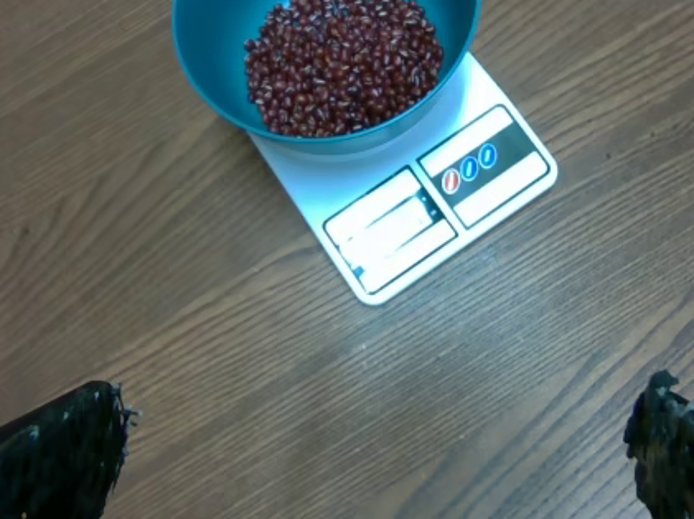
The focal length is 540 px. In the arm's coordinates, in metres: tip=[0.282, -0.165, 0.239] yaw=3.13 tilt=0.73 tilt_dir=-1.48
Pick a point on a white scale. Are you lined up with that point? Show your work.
White scale: at (403, 200)
Spot straight below the gripper: (416, 383)
Gap right in the image: about -0.007 m
Gap up in the image: about 0.113 m
Image right, in the arm's axes = (cos(yaw), sin(yaw)) = (cos(3.13), sin(3.13)) = (-1.000, 0.012)
Image up, in the arm's axes = (-sin(yaw), cos(yaw)) = (-0.012, -1.000)
Move = gap right * image right + gap up * image up = -0.007 * (-1.000, 0.012) + 0.113 * (-0.012, -1.000) = (0.006, -0.113) m
New position = tip + move = (0.282, -0.165) + (0.006, -0.113) = (0.288, -0.278) m
Distance to move = sqrt(0.006^2 + (-0.113)^2) = 0.113 m
Lined up (within 0.02 m)? 0.113 >= 0.02, so no
